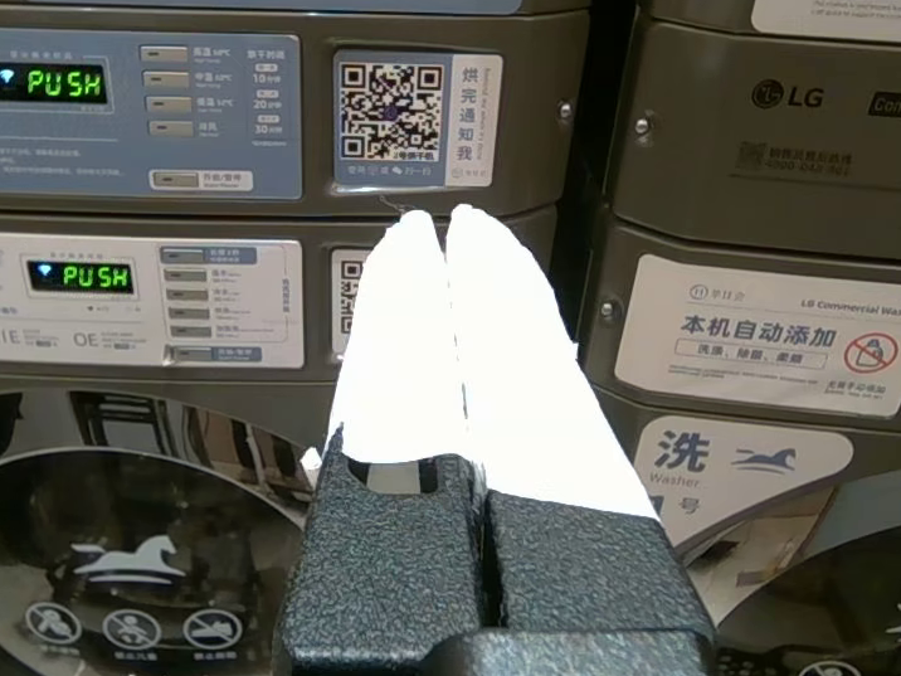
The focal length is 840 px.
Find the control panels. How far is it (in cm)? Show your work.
Position in the image: (58, 110)
Endpoints: (54, 194), (59, 30)
Apparent size = √((59 − 54)² + (194 − 30)²) = 164 px
Real size ≈ 10.3 cm
Distance from the camera = focal length × real size / apparent size = 840 × 10.3 / 164 = 52.8 cm
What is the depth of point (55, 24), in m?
0.469
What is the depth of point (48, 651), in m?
0.790
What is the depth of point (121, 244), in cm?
54.4
